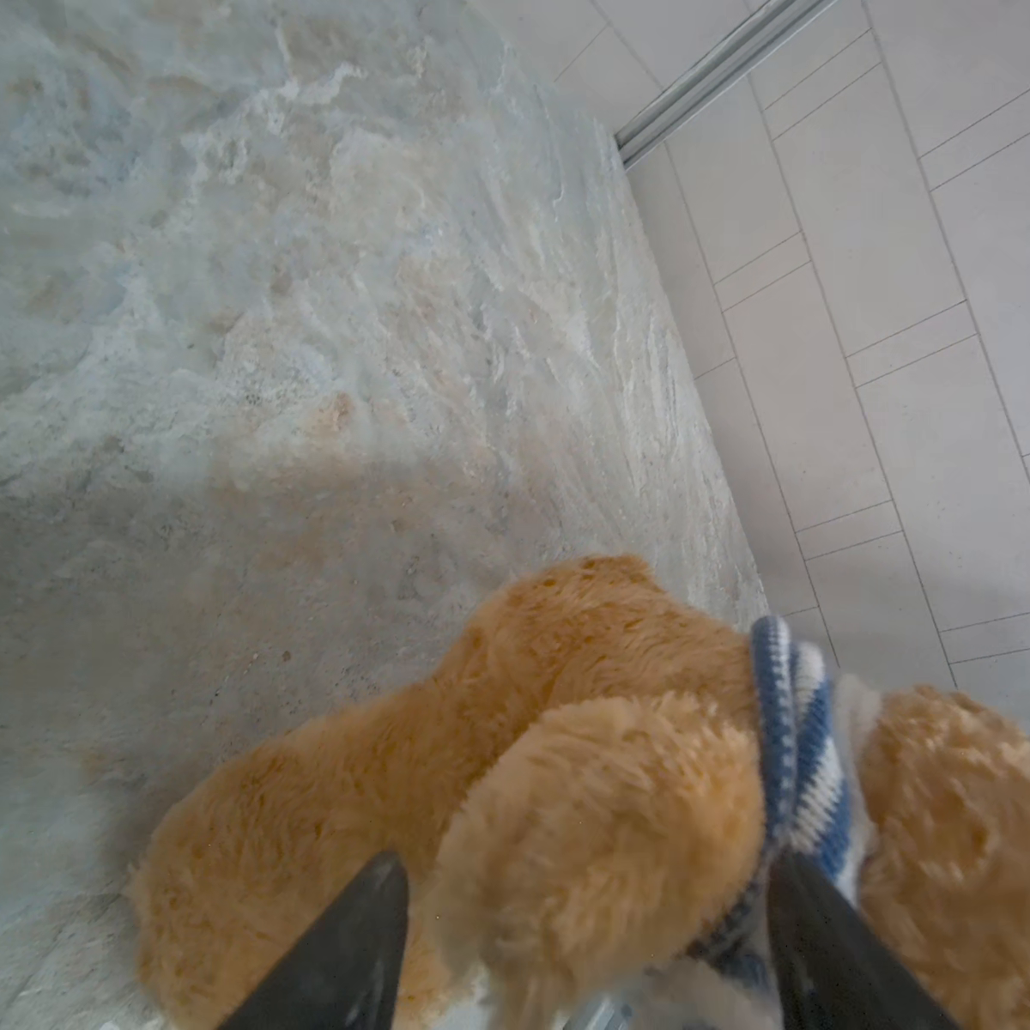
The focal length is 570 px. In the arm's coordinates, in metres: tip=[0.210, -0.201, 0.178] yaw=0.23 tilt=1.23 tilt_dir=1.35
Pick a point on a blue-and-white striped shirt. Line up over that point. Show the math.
Blue-and-white striped shirt: pixel (796, 757)
Going straight down, the gripper lands at: (579, 881)
Offset right in the image ≈ 0.037 m
Offset up in the image ≈ 0.020 m
Image right, in the arm's axes = (cos(yaw), sin(yaw)) = (cos(0.23), sin(0.23)) = (0.974, 0.228)
Image up, in the arm's axes = (-sin(yaw), cos(yaw)) = (-0.228, 0.974)
Move = offset right × image right + offset up × image up = 0.037 × (0.974, 0.228) + 0.020 × (-0.228, 0.974) = (0.031, 0.028) m
New position = tip + move = (0.210, -0.201) + (0.031, 0.028) = (0.241, -0.173) m
Length of the move = √(0.031² + 0.028²) = 0.042 m
Lined up already (within 0.02 m)? 0.042 ≥ 0.02, so no
